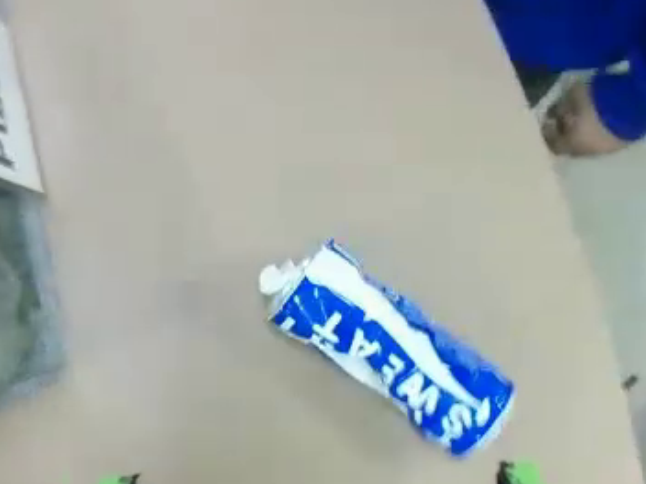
| the blue can near (391, 349) depth estimate (millimetres) | 304 |
| the tabletop near (270, 116) range from camera (millimetres) | 370 |
| depth to the spot at pixel (551, 411) (millimetres) | 367 |
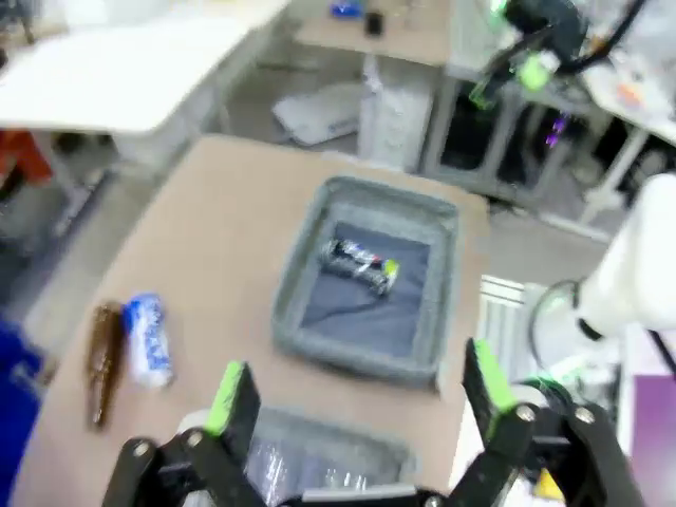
| the Can basket near (444, 286) depth estimate (millimetres) | 551 |
| the spot at pixel (559, 35) range from camera (millimetres) | 312 |
| depth to the spot at pixel (278, 363) (millimetres) | 510 |
